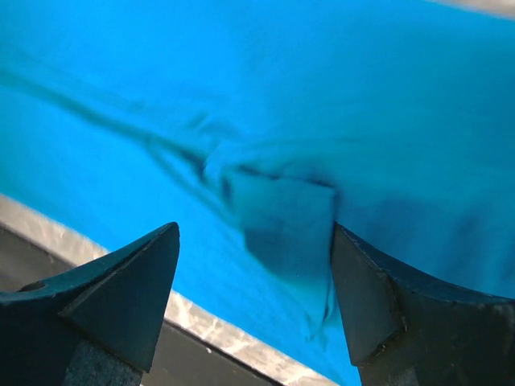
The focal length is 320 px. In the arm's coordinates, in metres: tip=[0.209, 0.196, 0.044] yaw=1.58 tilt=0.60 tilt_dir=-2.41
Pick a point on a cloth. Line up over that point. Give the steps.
Cloth: at (254, 124)
Going straight down, the gripper lands at: (278, 203)
Error right in the image: about -0.014 m
Error up in the image: about 0.043 m
Image right, in the arm's axes = (cos(yaw), sin(yaw)) = (cos(1.58), sin(1.58)) = (-0.009, 1.000)
Image up, in the arm's axes = (-sin(yaw), cos(yaw)) = (-1.000, -0.009)
Move = error right * image right + error up * image up = -0.014 * (-0.009, 1.000) + 0.043 * (-1.000, -0.009) = (-0.043, -0.014) m
Goal = tip + move = (0.209, 0.196) + (-0.043, -0.014) = (0.166, 0.182) m
Length of the move = sqrt((-0.043)^2 + (-0.014)^2) = 0.045 m
Lined up before the move (within 0.02 m)? 0.045 >= 0.02, so no
